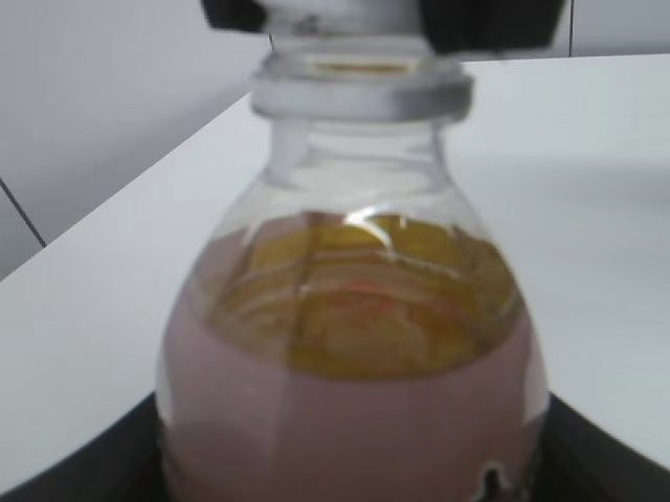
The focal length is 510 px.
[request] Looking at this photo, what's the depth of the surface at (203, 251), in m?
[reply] Approximately 0.398 meters.
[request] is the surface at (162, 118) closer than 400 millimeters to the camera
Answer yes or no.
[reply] No.
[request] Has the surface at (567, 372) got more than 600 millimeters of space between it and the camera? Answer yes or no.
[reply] No.
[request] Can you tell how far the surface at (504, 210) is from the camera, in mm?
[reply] Approximately 362 millimeters.
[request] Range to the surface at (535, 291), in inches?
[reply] Approximately 11.6 inches.
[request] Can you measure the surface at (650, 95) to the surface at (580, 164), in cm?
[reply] Approximately 13.1 centimeters.
